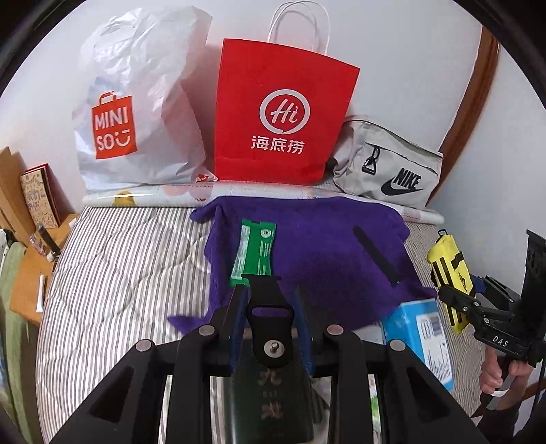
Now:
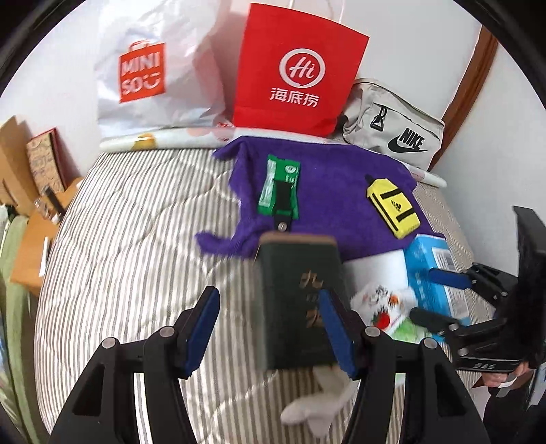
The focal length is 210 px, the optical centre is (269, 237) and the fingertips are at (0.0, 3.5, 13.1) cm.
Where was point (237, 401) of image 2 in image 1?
out of view
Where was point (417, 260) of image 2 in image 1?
[398, 328]
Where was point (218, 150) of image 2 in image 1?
[195, 210]
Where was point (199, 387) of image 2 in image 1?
out of view
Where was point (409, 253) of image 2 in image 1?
[391, 321]
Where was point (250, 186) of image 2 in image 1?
[223, 257]
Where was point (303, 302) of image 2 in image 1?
[260, 398]
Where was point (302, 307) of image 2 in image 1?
[258, 403]
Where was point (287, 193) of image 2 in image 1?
[261, 262]
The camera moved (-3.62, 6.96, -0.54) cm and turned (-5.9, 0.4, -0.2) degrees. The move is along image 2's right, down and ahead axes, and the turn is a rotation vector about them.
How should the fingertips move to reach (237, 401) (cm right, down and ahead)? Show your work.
Same point in image 1: out of view, so can't triangulate
Depth ≈ 15.3 cm
Right of the camera ≈ -3.1 cm
Down from the camera ≈ 15.6 cm
From the fingertips = (right, down, depth) - fingertips = (-3.1, 15.6, 15.3) - (0.0, 3.5, 13.1) = (-3.1, 12.1, 2.2) cm
Would the fingertips close on that exact spot? no
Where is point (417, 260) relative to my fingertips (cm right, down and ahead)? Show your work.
Same point in image 1: (398, 328)
Lens distortion: too large to triangulate
Depth ≈ 24.6 cm
Right of the camera ≈ 21.2 cm
Down from the camera ≈ 3.3 cm
From the fingertips = (right, down, depth) - fingertips = (21.2, 3.3, 24.6) - (0.0, 3.5, 13.1) = (21.2, -0.2, 11.5) cm
Would the fingertips close on that exact spot? no
